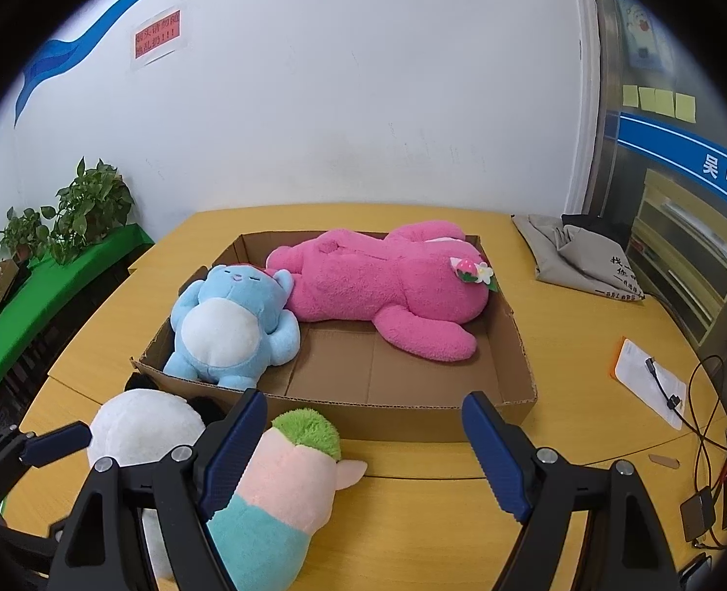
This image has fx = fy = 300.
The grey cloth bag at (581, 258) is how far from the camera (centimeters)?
58.0 cm
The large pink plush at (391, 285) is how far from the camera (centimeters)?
42.6 cm
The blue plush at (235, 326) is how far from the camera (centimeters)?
32.4 cm
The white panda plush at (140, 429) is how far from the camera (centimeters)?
19.4 cm
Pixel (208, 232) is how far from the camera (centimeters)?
86.1 cm
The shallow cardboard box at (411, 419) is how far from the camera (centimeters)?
28.1 cm
